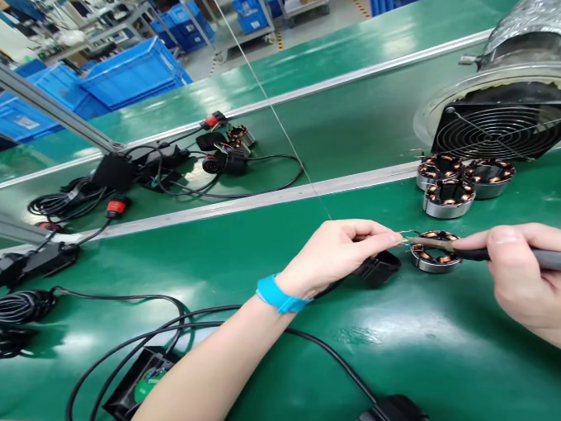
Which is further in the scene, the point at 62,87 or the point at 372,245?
the point at 62,87

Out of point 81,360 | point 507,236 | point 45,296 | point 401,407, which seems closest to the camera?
point 507,236

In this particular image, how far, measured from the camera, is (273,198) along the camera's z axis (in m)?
0.477

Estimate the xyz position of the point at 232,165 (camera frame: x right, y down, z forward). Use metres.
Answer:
(-0.091, -0.113, 0.530)

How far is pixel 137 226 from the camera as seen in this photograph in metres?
0.569

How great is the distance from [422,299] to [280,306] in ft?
0.554

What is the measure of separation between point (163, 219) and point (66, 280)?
0.262m

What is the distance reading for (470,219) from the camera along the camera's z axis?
317mm

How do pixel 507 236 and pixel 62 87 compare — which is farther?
pixel 62 87

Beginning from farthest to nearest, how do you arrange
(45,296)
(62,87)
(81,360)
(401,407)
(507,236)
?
(62,87), (45,296), (81,360), (401,407), (507,236)

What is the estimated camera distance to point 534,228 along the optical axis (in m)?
0.148

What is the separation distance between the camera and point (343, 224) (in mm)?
260

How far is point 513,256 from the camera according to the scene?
13.9 centimetres

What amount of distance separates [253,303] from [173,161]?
567mm

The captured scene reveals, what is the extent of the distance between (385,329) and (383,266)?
3.64 inches

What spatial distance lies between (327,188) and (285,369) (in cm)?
34.5

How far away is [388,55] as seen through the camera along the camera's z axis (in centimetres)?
69.8

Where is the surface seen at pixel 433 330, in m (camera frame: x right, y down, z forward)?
(0.161, 0.166, 0.243)

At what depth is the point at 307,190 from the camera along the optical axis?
0.455m

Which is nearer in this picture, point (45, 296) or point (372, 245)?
point (372, 245)

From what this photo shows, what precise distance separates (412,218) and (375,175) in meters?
0.123

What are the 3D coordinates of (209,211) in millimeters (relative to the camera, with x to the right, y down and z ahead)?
(-137, 5, 521)

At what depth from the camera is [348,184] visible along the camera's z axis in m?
0.430
